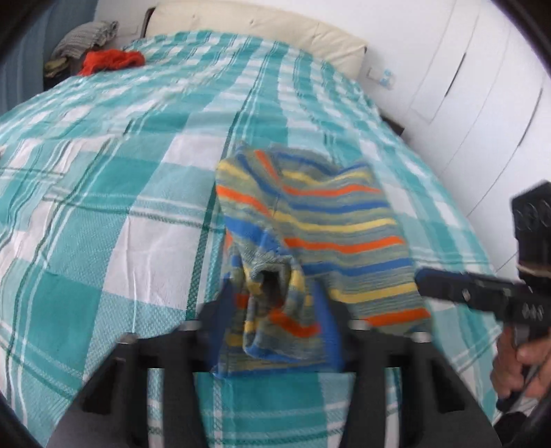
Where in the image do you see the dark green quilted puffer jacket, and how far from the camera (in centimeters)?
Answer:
dark green quilted puffer jacket not found
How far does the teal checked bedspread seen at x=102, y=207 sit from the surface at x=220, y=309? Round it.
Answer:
18 cm
